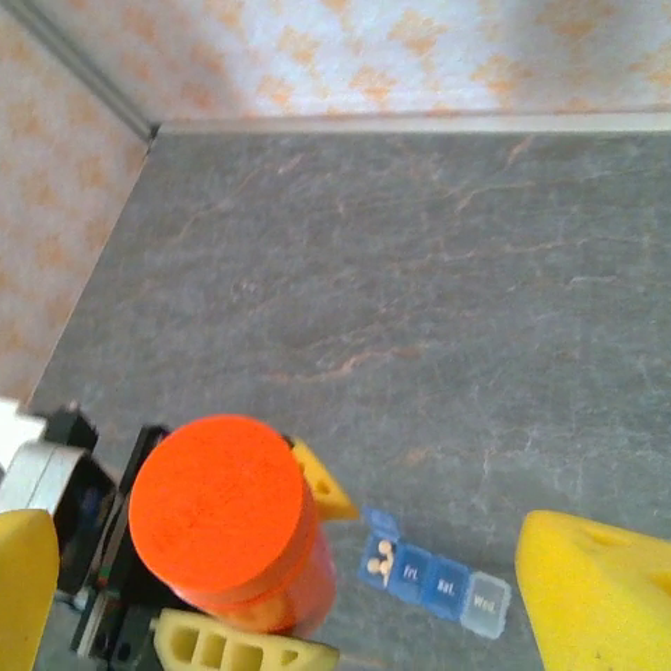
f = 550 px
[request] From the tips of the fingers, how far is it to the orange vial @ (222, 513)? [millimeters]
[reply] Estimated at 63 mm.
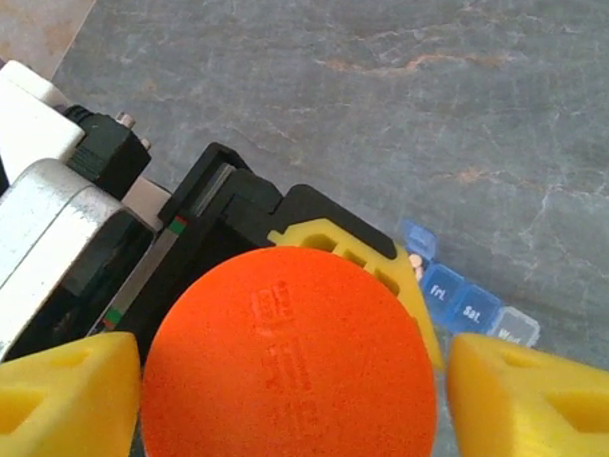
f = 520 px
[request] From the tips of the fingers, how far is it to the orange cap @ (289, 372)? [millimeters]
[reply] Estimated at 9 mm.
